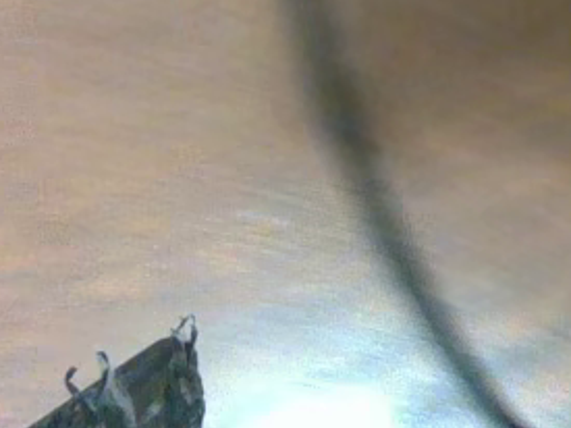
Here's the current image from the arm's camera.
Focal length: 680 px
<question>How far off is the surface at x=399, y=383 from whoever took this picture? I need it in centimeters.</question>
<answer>Roughly 16.6cm from the viewpoint.</answer>
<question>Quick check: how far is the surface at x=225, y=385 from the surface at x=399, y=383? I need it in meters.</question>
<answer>It comes to 0.043m.</answer>
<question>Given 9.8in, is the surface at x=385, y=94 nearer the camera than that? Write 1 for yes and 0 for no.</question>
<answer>1</answer>
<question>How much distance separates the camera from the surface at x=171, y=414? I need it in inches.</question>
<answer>Looks like 4.1in.</answer>
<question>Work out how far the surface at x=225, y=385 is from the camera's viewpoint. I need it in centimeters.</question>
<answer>Depth: 17.8cm.</answer>
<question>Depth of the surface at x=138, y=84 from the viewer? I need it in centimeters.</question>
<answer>I'd say 17.4cm.</answer>
